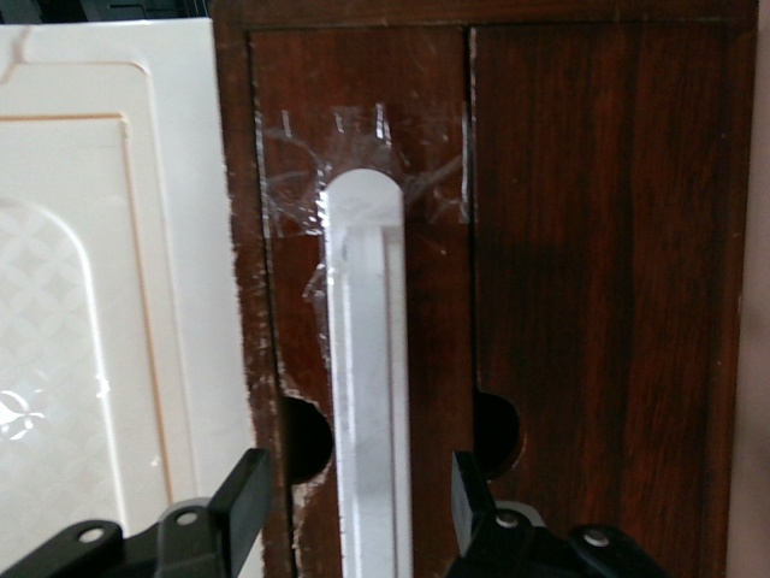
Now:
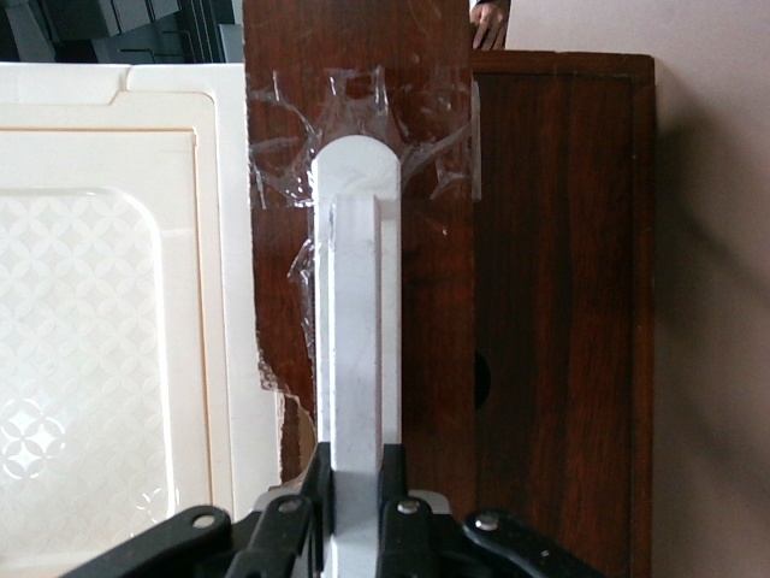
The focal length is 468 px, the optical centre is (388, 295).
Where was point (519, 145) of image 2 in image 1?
[565, 124]
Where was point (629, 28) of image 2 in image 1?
out of view
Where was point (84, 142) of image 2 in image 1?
out of view
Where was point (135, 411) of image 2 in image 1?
[76, 478]
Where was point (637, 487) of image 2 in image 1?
[709, 559]
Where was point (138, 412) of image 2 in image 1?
[81, 479]
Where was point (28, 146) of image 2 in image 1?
out of view
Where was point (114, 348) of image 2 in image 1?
[44, 402]
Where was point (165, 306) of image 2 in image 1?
[104, 349]
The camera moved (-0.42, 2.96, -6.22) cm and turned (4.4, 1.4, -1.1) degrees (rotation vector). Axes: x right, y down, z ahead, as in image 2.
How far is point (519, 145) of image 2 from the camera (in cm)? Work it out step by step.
Match in image 1: (565, 124)
Lens distortion: small
With the camera's turn undone = (565, 124) rotated by (-4.4, -1.4, 1.1) degrees = (551, 168)
Parallax in x = 551 - 519 = 32 px
Pixels from centre = 551 - 388 = 163 px
Depth = (focal length · move right - pixels from centre · move ahead) / parallax = (468 · (-0.42) - 163 · (-6.22)) / 32 = (-196.56 - (-1013.86)) / 32 = 817.3 / 32 = 25.5 cm
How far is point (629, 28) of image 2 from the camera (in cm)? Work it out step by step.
Match in image 1: out of view, so can't triangulate
Estimated depth ≈ 27.6 cm
